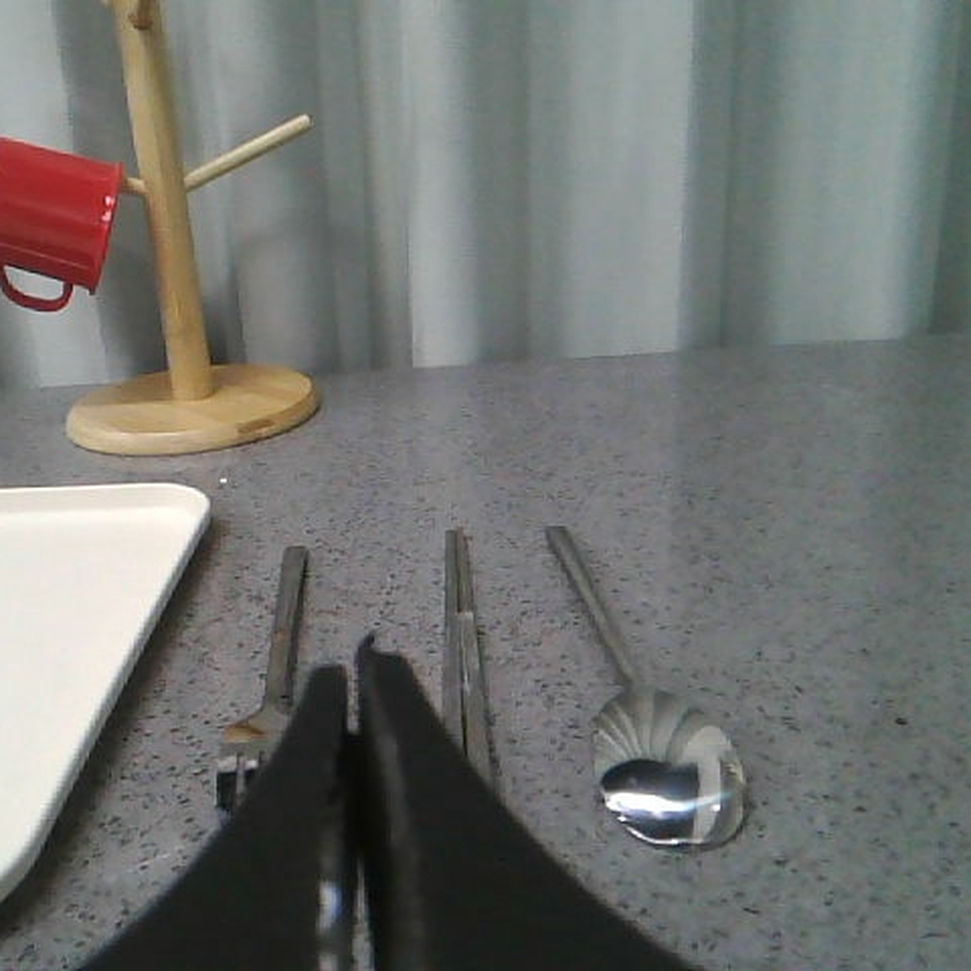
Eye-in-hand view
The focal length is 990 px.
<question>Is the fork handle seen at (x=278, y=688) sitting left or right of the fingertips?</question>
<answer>Left.</answer>
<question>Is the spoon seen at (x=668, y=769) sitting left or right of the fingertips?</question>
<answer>Right.</answer>
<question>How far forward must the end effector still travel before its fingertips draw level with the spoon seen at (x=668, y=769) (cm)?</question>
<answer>Around 11.0 cm.</answer>
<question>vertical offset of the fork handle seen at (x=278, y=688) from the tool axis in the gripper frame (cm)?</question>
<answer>Down: 10.6 cm.</answer>
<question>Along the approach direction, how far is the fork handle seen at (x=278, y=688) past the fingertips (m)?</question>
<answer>Around 0.171 m.</answer>
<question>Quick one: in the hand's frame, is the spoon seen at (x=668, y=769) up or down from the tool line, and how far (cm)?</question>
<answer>Down: 8.9 cm.</answer>
